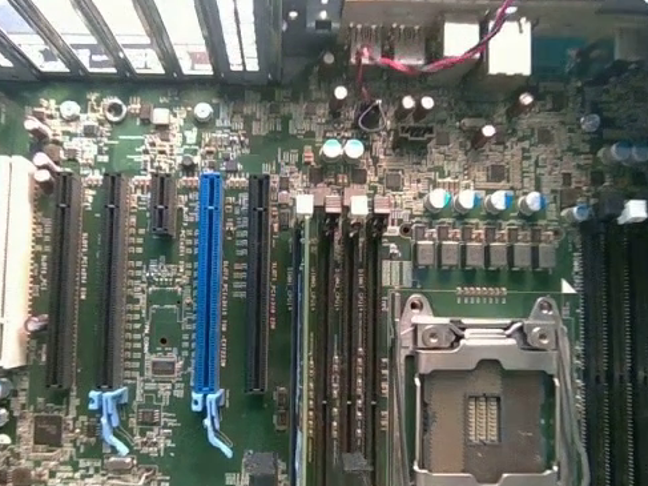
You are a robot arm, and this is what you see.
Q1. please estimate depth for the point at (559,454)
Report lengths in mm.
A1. 223 mm

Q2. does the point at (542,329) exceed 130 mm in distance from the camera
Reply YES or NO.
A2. YES

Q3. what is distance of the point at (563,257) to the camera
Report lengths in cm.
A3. 23.8 cm

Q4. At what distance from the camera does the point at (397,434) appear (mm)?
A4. 220 mm

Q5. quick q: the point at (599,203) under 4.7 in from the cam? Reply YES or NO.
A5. NO

